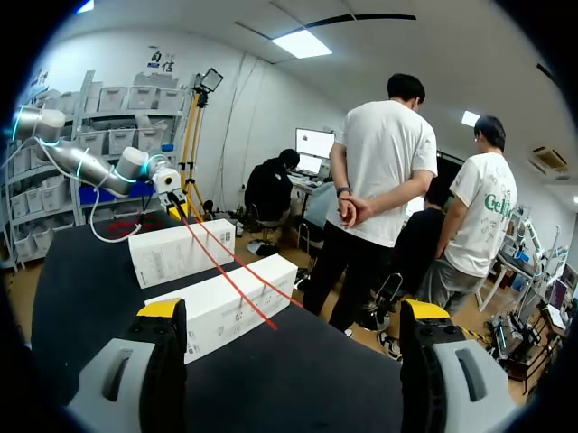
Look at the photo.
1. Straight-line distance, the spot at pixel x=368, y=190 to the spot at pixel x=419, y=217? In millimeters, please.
about 504 mm
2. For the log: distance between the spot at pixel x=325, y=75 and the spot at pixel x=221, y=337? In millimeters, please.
about 3663 mm
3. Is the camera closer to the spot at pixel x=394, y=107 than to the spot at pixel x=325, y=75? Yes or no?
yes
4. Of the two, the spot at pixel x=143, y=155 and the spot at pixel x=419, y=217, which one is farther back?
the spot at pixel x=419, y=217
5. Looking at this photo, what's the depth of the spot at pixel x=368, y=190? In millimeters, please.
about 747 mm
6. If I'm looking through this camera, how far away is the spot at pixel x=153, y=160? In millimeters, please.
about 496 mm
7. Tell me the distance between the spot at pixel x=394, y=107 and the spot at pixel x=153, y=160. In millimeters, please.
about 964 mm
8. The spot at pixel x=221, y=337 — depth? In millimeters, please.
about 252 mm
